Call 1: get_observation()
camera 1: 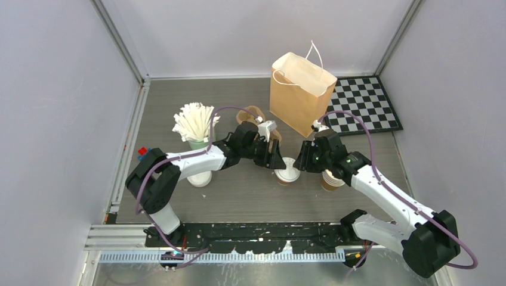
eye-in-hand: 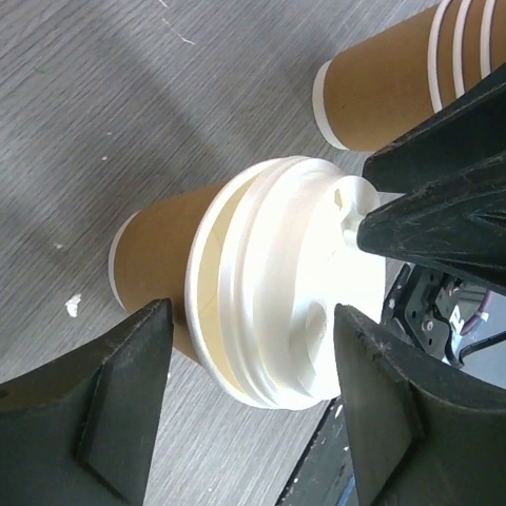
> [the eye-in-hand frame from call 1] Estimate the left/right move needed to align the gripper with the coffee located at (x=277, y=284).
right: 8 mm
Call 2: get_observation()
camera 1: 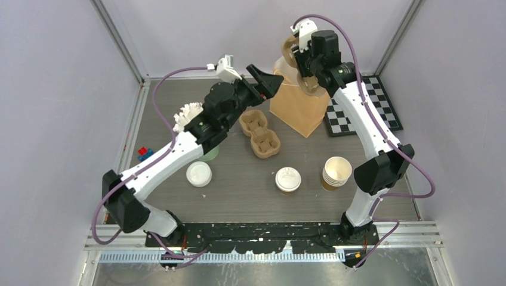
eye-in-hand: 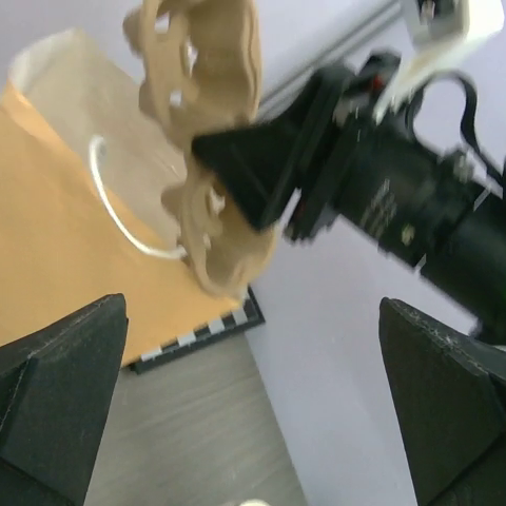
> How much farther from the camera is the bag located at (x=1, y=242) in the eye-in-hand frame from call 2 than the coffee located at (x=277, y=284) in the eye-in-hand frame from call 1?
207 mm
